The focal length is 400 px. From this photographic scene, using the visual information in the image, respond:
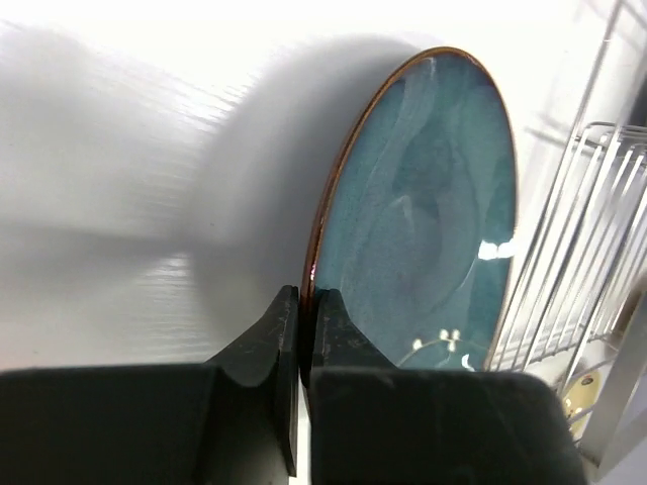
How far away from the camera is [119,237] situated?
14.5 cm

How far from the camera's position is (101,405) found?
3.1cm

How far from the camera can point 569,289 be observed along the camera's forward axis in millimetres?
417

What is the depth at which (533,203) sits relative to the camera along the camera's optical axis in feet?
1.021

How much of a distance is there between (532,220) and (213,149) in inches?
10.62

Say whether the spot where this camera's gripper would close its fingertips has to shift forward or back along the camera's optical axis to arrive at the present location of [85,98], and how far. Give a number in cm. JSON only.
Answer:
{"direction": "back", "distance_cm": 2.4}

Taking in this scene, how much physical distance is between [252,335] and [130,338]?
0.093 meters

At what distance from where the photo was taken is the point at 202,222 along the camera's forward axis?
0.162 m

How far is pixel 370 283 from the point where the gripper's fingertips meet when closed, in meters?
0.050

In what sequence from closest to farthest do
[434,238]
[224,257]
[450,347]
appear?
[224,257], [434,238], [450,347]

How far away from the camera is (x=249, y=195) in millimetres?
170

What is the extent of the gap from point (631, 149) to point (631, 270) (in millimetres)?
211

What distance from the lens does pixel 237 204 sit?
168 mm

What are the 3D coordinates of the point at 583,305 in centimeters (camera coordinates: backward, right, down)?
(-44.8, 29.5, 6.6)

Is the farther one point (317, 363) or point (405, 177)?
point (405, 177)

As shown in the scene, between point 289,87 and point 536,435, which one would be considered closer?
point 536,435

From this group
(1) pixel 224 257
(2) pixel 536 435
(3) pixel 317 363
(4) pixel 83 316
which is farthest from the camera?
(1) pixel 224 257

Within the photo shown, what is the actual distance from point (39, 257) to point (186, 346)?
69mm

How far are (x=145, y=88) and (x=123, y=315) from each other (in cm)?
8.6

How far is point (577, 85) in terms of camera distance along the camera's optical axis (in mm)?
293

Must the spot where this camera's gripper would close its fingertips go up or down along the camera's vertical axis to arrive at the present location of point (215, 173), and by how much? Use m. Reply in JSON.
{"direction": "up", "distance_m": 0.046}

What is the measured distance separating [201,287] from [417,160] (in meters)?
0.117

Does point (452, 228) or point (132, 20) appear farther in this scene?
point (452, 228)

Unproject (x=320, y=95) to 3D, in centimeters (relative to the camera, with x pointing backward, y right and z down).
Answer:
(-17.4, -0.2, -6.7)

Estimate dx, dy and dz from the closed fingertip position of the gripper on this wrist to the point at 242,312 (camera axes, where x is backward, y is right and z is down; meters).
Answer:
(-0.038, -0.034, 0.014)

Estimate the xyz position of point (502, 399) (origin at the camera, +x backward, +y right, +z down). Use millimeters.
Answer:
(-32, 14, 12)

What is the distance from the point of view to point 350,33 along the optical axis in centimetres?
17.2
